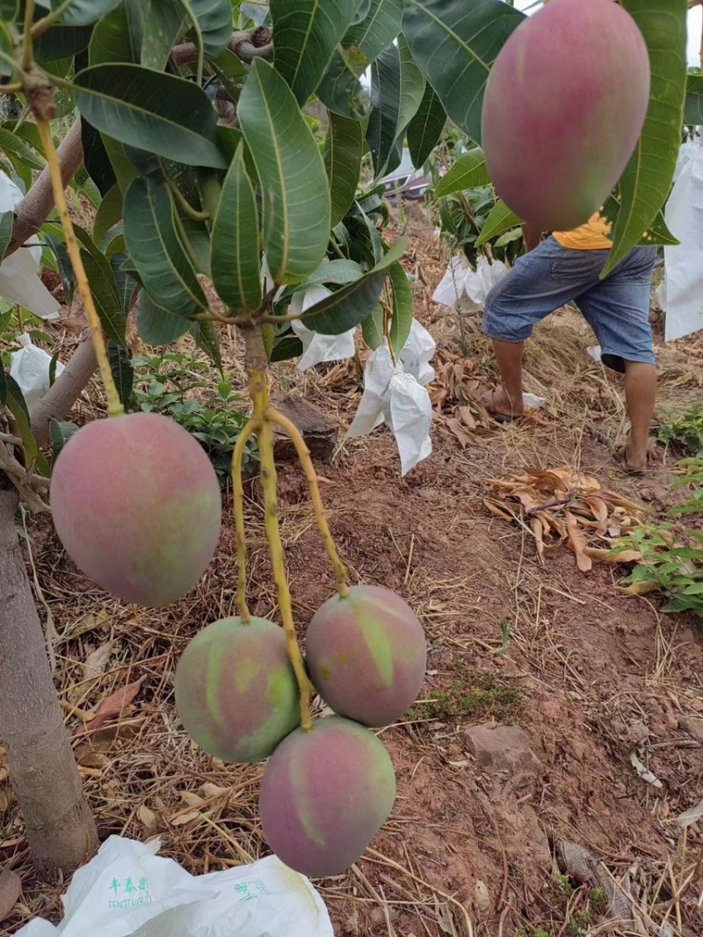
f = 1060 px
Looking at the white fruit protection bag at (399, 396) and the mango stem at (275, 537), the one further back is the white fruit protection bag.
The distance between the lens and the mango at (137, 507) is 738 mm.
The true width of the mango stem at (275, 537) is 10 mm.
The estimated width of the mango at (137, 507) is 118 mm.
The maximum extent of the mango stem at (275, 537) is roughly 264 mm.
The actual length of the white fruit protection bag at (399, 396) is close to 268 mm.
